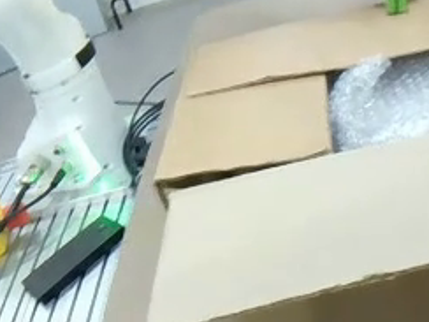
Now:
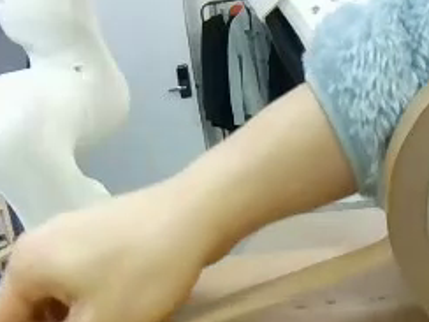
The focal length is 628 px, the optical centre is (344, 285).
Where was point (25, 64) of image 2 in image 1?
out of view
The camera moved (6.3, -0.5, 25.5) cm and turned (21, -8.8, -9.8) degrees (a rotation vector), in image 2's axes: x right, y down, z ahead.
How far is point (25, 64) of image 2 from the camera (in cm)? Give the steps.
Same point in image 1: out of view, so can't triangulate
Estimated depth: about 433.3 cm
